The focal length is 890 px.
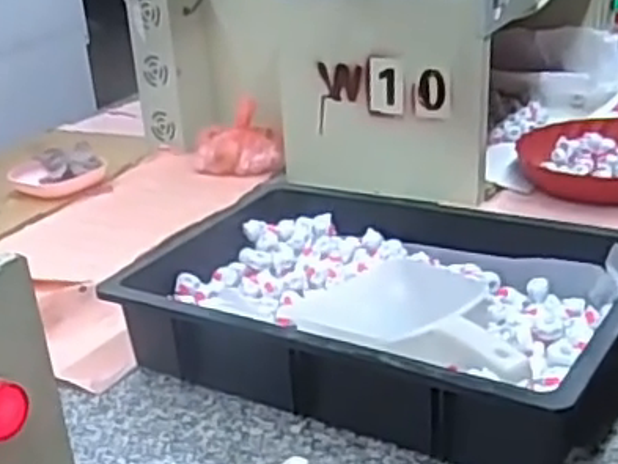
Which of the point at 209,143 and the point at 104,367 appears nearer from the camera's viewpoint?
the point at 104,367

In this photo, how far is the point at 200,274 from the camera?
0.994m

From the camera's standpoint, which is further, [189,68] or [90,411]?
[189,68]

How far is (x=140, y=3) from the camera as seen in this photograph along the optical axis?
1.663 meters

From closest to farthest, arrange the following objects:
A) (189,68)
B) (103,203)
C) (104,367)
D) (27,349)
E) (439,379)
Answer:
(27,349)
(439,379)
(104,367)
(103,203)
(189,68)

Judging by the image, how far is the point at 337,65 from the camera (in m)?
1.364

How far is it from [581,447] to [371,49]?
2.454ft

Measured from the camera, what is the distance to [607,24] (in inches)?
78.74

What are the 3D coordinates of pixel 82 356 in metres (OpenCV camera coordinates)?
(-0.239, 0.131, 0.920)

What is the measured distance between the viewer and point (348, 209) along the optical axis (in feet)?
3.634

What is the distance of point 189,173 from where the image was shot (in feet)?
5.165

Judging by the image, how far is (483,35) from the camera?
4.051 feet

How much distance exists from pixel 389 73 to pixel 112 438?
29.23 inches

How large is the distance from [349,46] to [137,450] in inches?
30.10

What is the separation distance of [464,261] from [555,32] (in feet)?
3.516

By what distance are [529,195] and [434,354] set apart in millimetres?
586

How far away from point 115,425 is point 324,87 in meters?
0.728

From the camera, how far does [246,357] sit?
79.2 cm

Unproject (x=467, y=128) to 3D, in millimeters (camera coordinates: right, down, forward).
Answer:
(219, -142, 1291)

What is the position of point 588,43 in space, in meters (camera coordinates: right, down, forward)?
(0.558, -0.373, 1.895)

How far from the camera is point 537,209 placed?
1.304m

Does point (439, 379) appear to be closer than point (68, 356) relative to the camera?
Yes

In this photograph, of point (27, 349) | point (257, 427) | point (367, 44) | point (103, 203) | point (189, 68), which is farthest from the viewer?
point (189, 68)
